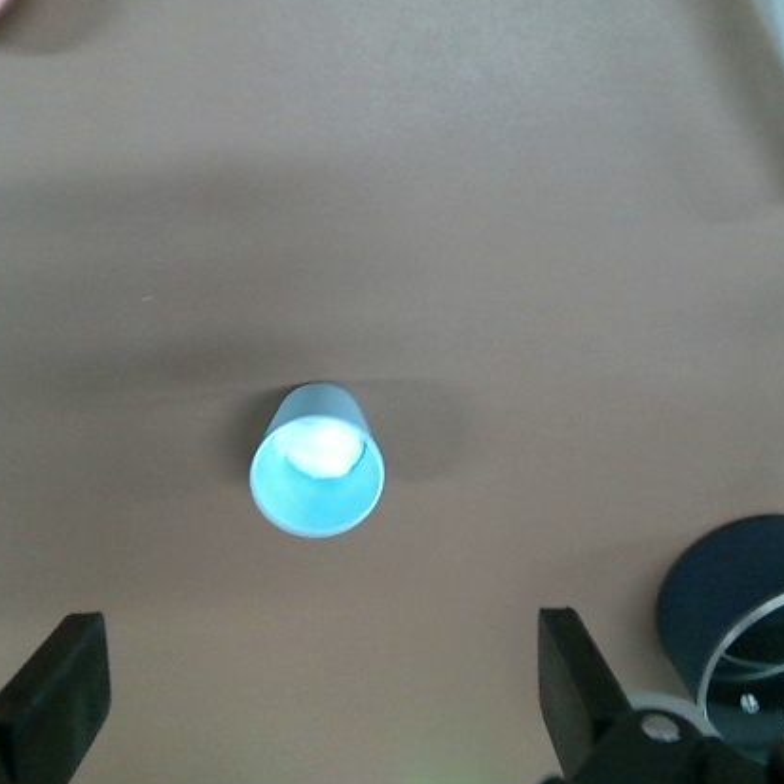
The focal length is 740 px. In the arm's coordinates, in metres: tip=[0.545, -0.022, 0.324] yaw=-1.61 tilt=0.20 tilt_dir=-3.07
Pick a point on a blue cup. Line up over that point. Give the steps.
Blue cup: pixel (317, 464)
Going straight down, the gripper lands at: (339, 289)
Error right in the picture ≈ -0.018 m
Error up in the picture ≈ -0.113 m
Picture right, in the arm's axes = (cos(yaw), sin(yaw)) = (cos(-1.61), sin(-1.61)) = (-0.039, -0.999)
Picture up, in the arm's axes = (-sin(yaw), cos(yaw)) = (0.999, -0.039)
Move = error right × picture right + error up × picture up = -0.018 × (-0.039, -0.999) + (-0.113) × (0.999, -0.039) = (-0.112, 0.022) m
New position = tip + move = (0.545, -0.022) + (-0.112, 0.022) = (0.433, 0.000) m
Distance to move = √((-0.112)² + 0.022²) = 0.114 m
Lined up to begin with (within 0.02 m)? 0.114 ≥ 0.02, so no
